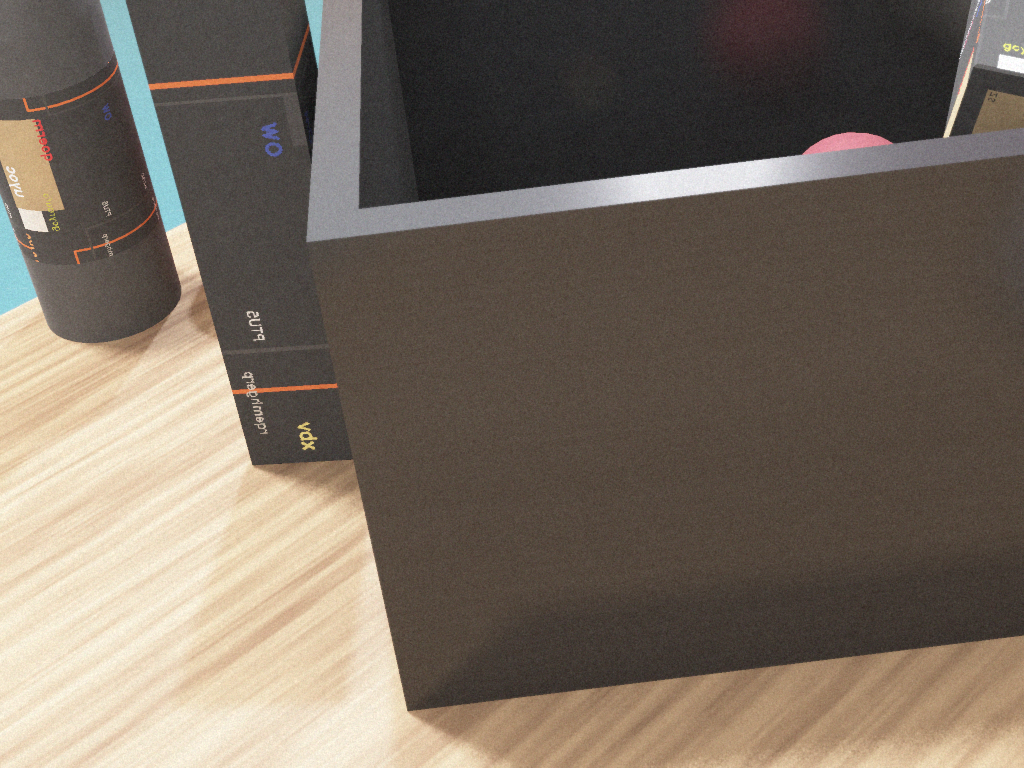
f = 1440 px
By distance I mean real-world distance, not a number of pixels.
The spot at pixel (680, 393) and the spot at pixel (128, 0): distance? Tell me briefly.
Looks like 0.204 meters.
What is the direct line distance between the spot at pixel (410, 351) and the spot at pixel (795, 118)? Tell me briefly.
0.349 meters
Tell which is farther away: the spot at pixel (799, 86) or the spot at pixel (128, 0). Tell me briefly.
The spot at pixel (799, 86), it's more distant.
i need the depth for the spot at pixel (264, 437)
Tell me briefly.
0.533 meters.
Report the depth difference of the spot at pixel (19, 34) with respect to the spot at pixel (410, 351). Tell me briefly.
About 0.173 meters further away.
Based on this photo, what's the distance between the spot at pixel (19, 34) and the spot at pixel (264, 437)? Tell me briefly.
Approximately 0.174 meters.
How far does the camera sit from the spot at pixel (795, 118)? Tell me briefly.
0.653 meters from the camera.
Tell me the distance between the camera and the spot at pixel (680, 393). Tell me briefly.
Estimated at 0.375 meters.
